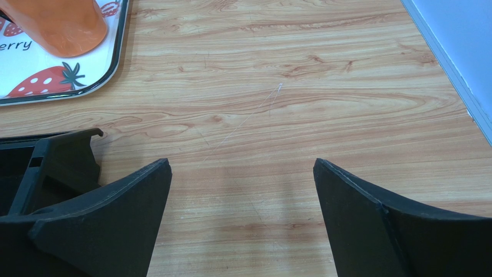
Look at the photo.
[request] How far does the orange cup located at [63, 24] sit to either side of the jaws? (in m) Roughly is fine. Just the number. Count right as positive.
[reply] -0.19
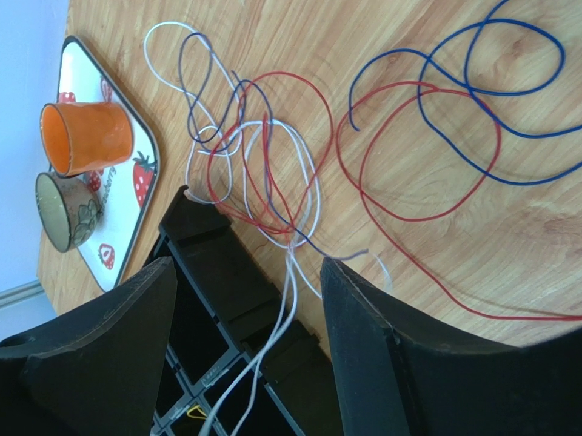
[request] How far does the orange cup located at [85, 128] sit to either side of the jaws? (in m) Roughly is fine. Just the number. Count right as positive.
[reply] -0.19
